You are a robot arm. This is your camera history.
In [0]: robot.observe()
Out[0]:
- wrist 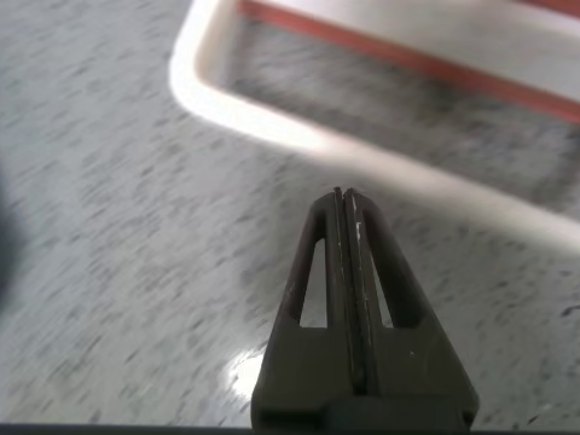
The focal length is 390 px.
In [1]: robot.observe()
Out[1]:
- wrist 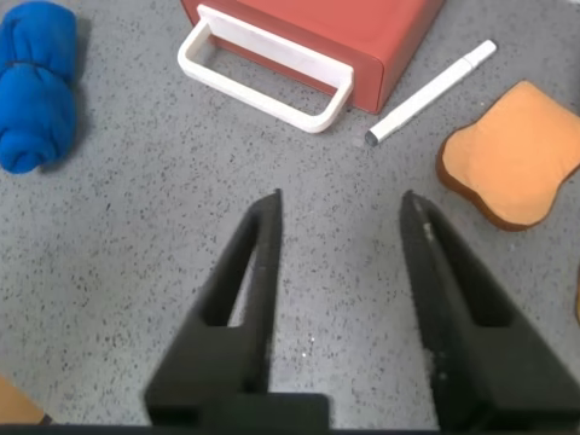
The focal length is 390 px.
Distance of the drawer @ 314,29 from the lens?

Approximately 11.4 inches.

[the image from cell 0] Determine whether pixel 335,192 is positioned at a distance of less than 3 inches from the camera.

nope

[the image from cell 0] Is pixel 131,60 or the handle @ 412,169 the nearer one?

The handle @ 412,169, by the look of it.

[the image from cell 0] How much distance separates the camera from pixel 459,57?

It's roughly 4.9 inches from the lens.

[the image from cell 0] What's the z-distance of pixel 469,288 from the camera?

It's roughly 5.8 inches from the lens.

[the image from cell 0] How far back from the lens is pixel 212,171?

Estimated at 6.7 inches.

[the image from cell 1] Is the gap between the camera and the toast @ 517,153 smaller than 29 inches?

yep

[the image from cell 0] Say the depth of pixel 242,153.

It's roughly 6.7 inches from the lens.

